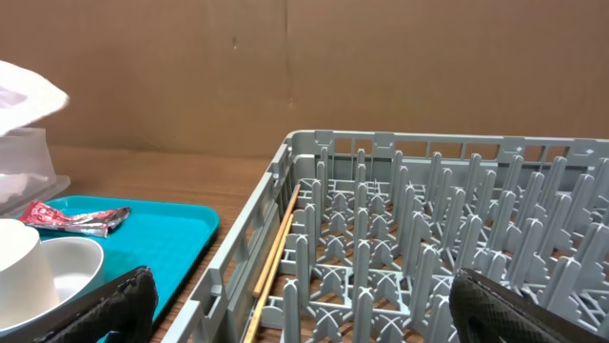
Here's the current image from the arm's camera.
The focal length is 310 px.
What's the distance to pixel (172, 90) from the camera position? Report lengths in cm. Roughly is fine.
Around 65 cm
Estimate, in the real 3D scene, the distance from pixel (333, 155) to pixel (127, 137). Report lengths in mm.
Around 520 mm
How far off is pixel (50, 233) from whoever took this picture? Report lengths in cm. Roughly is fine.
Around 43 cm
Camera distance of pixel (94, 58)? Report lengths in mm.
Around 656 mm
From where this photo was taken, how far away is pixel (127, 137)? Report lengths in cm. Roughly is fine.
Around 73 cm
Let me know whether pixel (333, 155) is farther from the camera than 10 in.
Yes
